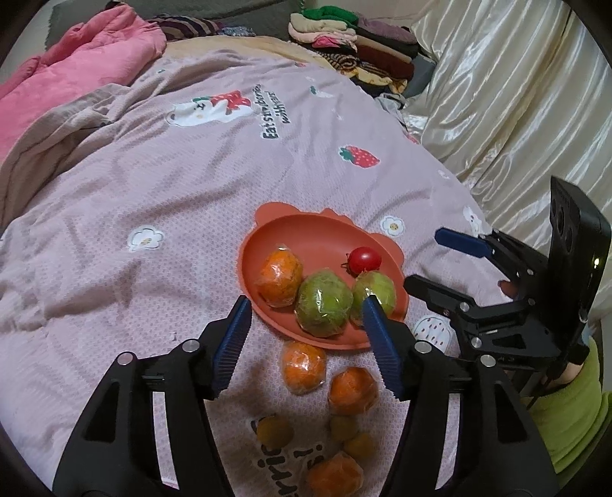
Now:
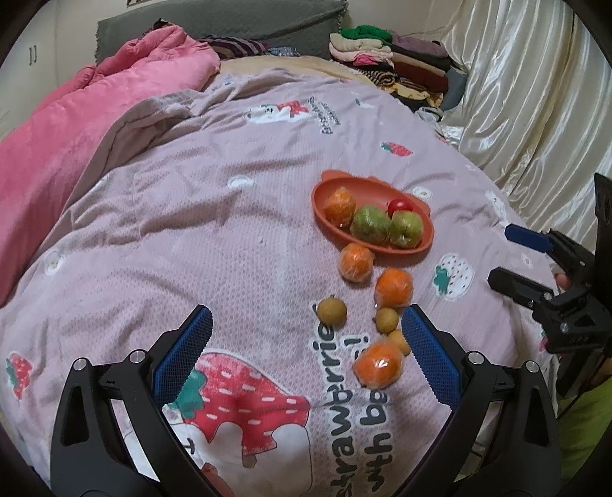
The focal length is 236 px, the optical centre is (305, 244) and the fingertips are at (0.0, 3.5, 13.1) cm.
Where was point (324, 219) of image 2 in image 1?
[258, 297]
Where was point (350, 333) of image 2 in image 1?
[300, 446]
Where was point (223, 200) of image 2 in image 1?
[118, 279]
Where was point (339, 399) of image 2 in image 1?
out of view
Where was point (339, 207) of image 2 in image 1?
[277, 286]
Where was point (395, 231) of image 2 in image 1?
[357, 307]
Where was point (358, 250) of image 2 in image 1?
[304, 357]
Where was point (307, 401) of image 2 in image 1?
out of view
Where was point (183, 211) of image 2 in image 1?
[76, 297]
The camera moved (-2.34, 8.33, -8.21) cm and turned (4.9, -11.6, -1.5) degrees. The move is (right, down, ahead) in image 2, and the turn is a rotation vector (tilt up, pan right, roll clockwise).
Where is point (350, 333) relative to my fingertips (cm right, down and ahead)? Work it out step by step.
Match in image 1: (300, 446)
Lens distortion: too large to triangulate
Depth ~ 19.5 cm
Right of the camera ~ 4.0 cm
Down from the camera ~ 7.8 cm
From the fingertips = (right, down, depth) - fingertips = (4.0, 7.8, 19.5) - (0.0, 3.5, 13.1) = (4.0, 4.3, 6.4) cm
Between the fingers? no
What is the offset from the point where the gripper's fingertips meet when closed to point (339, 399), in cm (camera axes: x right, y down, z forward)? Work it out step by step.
Match in image 1: out of view, so can't triangulate
Depth ~ 14.6 cm
Right of the camera ~ 2.5 cm
Down from the camera ~ 11.4 cm
From the fingertips = (right, down, depth) - fingertips = (2.5, 11.4, 14.6) - (0.0, 3.5, 13.1) = (2.5, 7.9, 1.5) cm
Between the fingers? no
